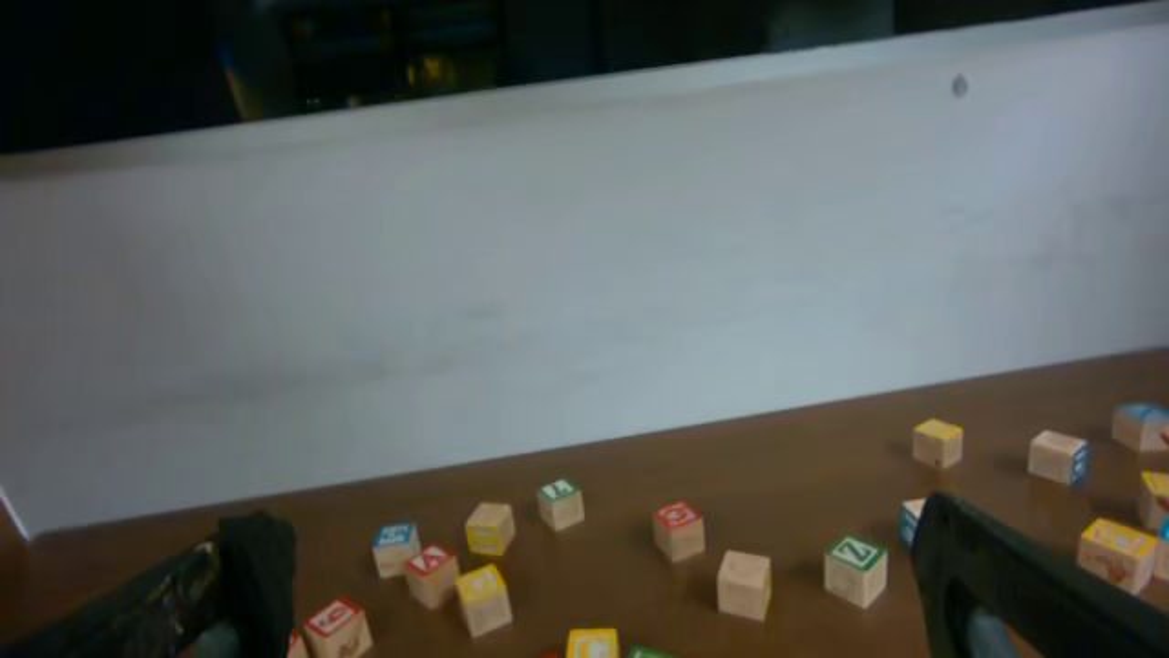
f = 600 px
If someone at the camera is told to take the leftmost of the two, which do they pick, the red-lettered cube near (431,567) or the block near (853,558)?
the red-lettered cube

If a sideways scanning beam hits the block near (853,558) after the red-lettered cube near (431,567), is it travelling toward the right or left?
right

